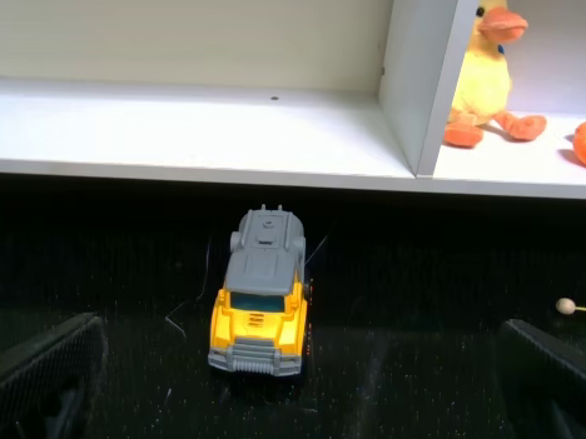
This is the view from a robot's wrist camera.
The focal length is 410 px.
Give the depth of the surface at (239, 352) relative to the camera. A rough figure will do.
Roughly 0.24 m.
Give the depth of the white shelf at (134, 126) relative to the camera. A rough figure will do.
Roughly 0.35 m.
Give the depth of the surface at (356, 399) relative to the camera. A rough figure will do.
Roughly 0.25 m.
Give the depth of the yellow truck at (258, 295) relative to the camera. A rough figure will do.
Roughly 0.24 m.
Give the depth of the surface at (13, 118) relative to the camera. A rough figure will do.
Roughly 0.36 m.
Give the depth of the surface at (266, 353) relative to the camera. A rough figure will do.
Roughly 0.24 m.
